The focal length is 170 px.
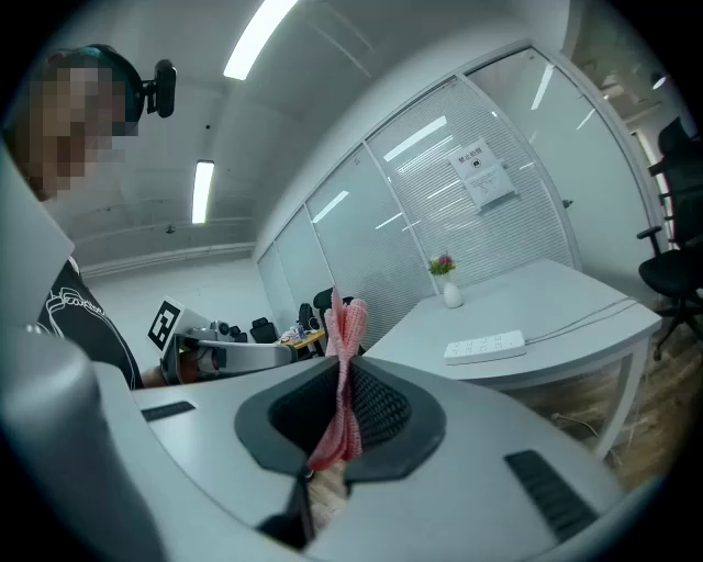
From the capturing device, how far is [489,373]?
299 millimetres

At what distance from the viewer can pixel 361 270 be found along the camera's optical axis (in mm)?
1854

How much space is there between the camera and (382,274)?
1692 millimetres

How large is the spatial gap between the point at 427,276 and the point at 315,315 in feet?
4.930

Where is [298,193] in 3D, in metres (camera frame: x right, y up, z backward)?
(-0.761, 1.279, -2.328)

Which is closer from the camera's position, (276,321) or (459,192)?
(459,192)

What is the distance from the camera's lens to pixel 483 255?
106.5 cm

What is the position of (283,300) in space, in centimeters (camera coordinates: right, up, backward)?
(-129.5, -46.6, -321.4)

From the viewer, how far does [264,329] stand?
3.413 m

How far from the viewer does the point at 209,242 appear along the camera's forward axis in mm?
3225

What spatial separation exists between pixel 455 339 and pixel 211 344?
2.291ft

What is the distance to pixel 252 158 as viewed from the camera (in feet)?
7.770

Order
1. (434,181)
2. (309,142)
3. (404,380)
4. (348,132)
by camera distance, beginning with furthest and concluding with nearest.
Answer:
(309,142) > (348,132) > (434,181) > (404,380)

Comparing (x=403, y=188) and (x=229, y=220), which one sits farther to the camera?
(x=229, y=220)

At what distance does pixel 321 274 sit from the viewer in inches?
91.17

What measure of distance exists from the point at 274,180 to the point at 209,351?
11.359 ft

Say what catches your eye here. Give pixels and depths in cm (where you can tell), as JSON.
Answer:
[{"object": "power strip", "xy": [483, 349], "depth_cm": 36.0}, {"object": "cloth", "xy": [344, 382]}]

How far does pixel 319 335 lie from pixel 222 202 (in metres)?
3.516
